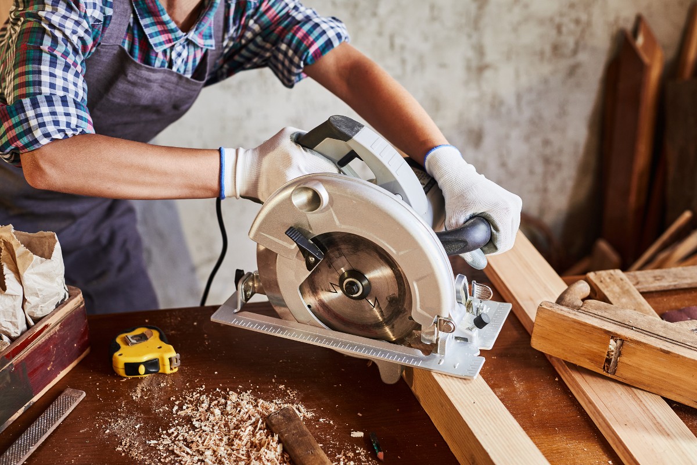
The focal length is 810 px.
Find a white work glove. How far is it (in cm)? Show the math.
Position in the image: (268, 167)
Opposite edges: (220, 178), (323, 157)
Size in the image = √((323 - 220)² + (178 - 157)²) = 105 px
Real size ≈ 12.1 cm
Depth = focal length · real size / size in the image = 810 · 12.1 / 105 = 93.3 cm
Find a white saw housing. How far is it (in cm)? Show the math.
Position in the image: (358, 220)
Opposite edges: (255, 220), (451, 267)
Size in the image = √((451 - 255)² + (267 - 220)²) = 202 px
Real size ≈ 20.5 cm
Depth = focal length · real size / size in the image = 810 · 20.5 / 202 = 82.2 cm
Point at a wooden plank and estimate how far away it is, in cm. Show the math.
Position in the image: (631, 139)
Opposite edges: (623, 262), (642, 17)
Size in the image = √((642 - 623)² + (262 - 17)²) = 246 px
Real size ≈ 57.0 cm
Depth = focal length · real size / size in the image = 810 · 57.0 / 246 = 187.7 cm
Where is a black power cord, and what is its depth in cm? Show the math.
Position in the image: (222, 252)
Opposite edges: (203, 305), (219, 198)
Size in the image = √((219 - 203)² + (305 - 198)²) = 108 px
Real size ≈ 14.9 cm
Depth = focal length · real size / size in the image = 810 · 14.9 / 108 = 111.8 cm
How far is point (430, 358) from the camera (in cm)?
86.9
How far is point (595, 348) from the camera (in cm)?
88.5
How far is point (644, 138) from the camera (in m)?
1.869
